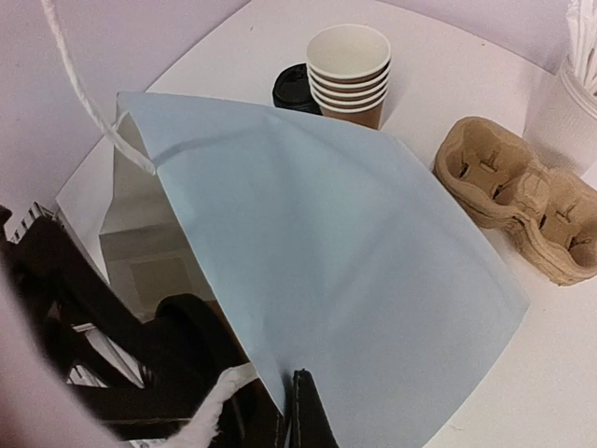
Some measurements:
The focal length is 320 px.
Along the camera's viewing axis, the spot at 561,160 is 28.9 cm out.
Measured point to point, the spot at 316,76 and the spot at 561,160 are 31.0 cm apart.
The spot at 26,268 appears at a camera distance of 8.1 cm.
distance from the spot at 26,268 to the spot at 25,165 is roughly 53.0 cm
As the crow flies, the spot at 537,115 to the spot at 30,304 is 48.8 cm.
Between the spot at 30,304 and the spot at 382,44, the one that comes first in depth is the spot at 30,304.
